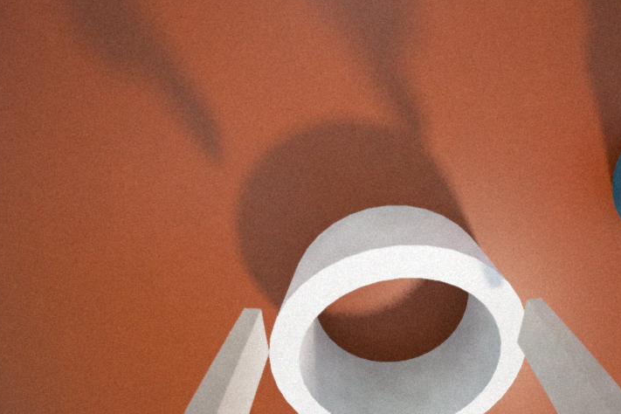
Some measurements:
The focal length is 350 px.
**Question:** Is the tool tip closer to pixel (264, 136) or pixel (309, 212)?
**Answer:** Of pixel (264, 136) and pixel (309, 212), the one the claw is nearest to is pixel (309, 212).

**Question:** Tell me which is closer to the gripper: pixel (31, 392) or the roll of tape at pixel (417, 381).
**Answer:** Looking at pixel (31, 392) and the roll of tape, the one closer to the robot's fingers is the roll of tape.

